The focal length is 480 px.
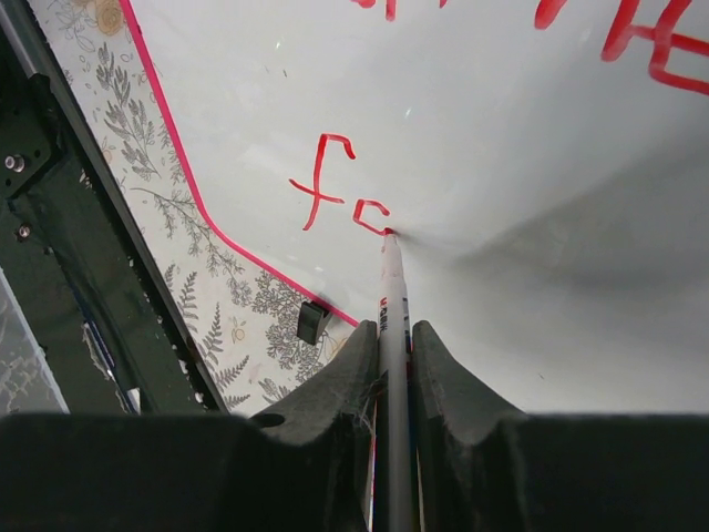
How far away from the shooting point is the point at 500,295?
0.180 meters

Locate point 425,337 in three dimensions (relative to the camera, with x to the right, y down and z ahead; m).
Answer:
(0.019, 0.019, 0.124)

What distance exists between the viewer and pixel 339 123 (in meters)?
0.170

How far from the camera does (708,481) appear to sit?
0.093 feet

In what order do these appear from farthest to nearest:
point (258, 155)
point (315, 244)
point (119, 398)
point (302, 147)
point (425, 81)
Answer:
point (119, 398)
point (315, 244)
point (258, 155)
point (302, 147)
point (425, 81)

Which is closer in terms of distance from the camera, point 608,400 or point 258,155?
point 608,400

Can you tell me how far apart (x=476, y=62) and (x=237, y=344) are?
271 mm

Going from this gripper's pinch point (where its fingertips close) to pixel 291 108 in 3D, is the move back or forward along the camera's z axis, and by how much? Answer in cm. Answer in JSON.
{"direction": "forward", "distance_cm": 3.2}

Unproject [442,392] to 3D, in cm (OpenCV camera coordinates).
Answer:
(1.6, 2.3, 8.7)

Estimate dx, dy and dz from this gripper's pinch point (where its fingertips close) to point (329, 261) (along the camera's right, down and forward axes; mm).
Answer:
(-25, -22, 95)

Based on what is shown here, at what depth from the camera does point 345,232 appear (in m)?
0.217

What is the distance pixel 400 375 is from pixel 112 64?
36.7cm

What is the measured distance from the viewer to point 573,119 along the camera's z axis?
0.376ft

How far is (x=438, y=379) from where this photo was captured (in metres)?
0.094

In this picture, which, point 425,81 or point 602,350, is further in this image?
point 602,350

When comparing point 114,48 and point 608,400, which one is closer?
point 608,400

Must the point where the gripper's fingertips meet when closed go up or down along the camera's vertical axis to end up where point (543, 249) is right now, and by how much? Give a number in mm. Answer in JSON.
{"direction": "up", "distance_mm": 25}

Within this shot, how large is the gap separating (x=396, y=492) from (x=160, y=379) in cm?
32.5

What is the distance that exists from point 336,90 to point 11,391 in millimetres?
428

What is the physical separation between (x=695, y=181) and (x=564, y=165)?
0.103 feet

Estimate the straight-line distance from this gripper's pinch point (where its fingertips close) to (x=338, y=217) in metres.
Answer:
0.078

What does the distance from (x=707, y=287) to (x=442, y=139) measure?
0.085 metres

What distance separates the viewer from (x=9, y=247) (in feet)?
1.387

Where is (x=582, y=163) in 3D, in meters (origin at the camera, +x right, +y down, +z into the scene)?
(0.060, -0.027, 0.121)

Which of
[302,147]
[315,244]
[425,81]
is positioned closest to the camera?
[425,81]

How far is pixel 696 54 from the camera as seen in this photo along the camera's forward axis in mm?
89

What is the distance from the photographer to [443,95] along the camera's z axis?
0.443ft
